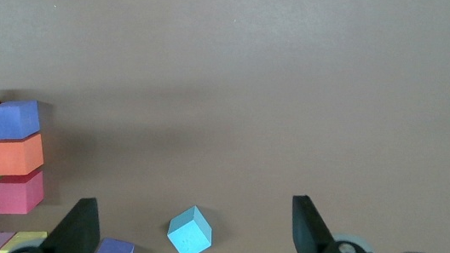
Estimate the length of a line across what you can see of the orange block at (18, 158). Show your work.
True size ≈ 6.4 cm
Opposite edges: (15, 141), (22, 175)
Apparent size = √((22 − 15)² + (175 − 141)²) = 35 px
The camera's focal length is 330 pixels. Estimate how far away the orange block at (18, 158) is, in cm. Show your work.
Distance = focal length × true size / apparent size = 330 × 6.4 / 35 = 60.3 cm
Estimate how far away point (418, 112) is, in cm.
62.9
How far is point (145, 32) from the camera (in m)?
0.62
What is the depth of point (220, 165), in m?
0.65
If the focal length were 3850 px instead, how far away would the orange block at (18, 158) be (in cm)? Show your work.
Distance = focal length × true size / apparent size = 3850 × 6.4 / 35 = 704.0 cm
